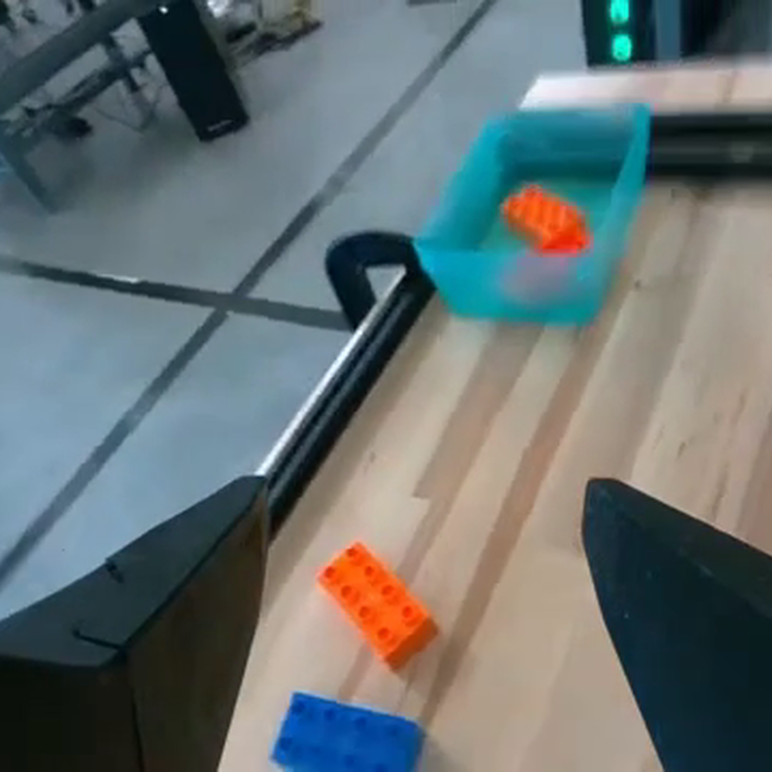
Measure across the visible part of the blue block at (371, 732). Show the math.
Physical size ≈ 7.0 cm
Endpoints: (277, 732), (423, 732)
Apparent size = 423 − 277 = 146 px
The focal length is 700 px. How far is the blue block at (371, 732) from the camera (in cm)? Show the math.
Distance = focal length × physical size ÷ apparent size = 700 × 7.0 ÷ 146 = 33.6 cm
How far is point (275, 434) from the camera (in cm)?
174.6
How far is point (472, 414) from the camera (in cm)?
44.5
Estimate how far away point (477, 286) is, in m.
0.481
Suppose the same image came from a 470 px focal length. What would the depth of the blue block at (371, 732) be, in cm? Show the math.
Distance = focal length × physical size ÷ apparent size = 470 × 7.0 ÷ 146 = 22.5 cm
